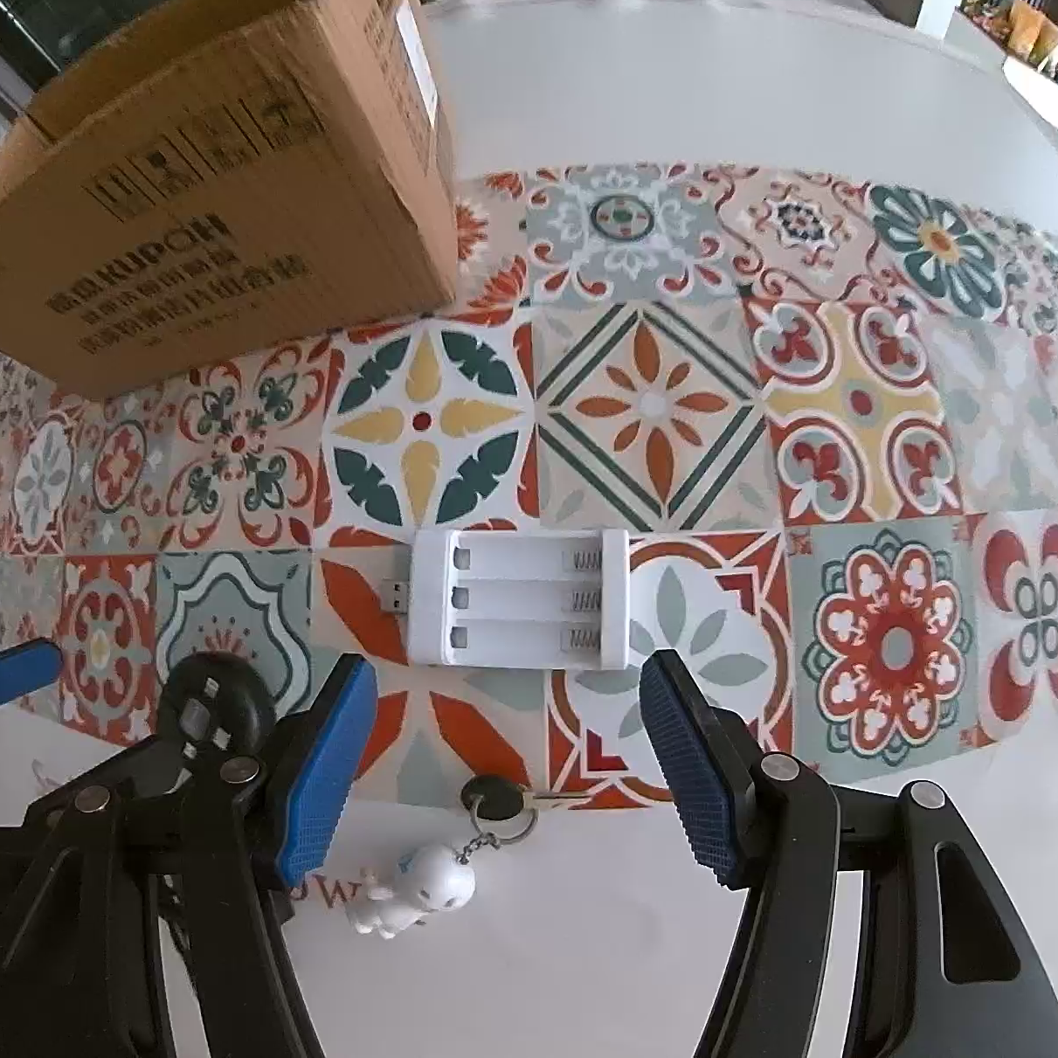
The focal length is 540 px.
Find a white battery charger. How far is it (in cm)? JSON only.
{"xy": [516, 600], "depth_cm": 18.4}
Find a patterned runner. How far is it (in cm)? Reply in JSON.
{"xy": [892, 412], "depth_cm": 17.9}
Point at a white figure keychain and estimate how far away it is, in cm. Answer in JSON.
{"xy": [420, 884], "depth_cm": 14.8}
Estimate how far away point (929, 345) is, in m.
0.180
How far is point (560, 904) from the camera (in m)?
0.163
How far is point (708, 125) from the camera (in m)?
0.225
